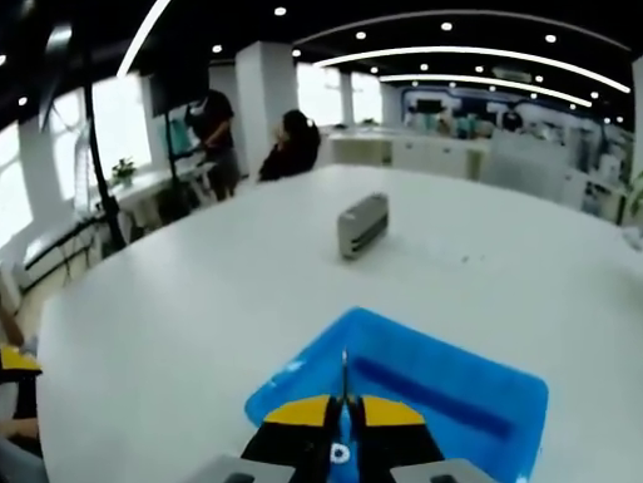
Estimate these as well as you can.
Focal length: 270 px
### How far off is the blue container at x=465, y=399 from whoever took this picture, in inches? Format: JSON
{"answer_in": 6.2}

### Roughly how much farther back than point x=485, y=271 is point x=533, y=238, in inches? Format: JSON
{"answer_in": 3.0}

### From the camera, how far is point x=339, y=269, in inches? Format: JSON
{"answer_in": 14.7}

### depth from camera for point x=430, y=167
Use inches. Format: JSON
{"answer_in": 93.0}

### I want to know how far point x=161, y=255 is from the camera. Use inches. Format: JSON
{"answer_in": 19.1}

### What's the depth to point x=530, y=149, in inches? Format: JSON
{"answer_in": 38.8}

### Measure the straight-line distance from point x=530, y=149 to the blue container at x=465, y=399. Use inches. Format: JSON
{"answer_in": 54.9}

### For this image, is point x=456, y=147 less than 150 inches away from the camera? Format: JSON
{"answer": true}

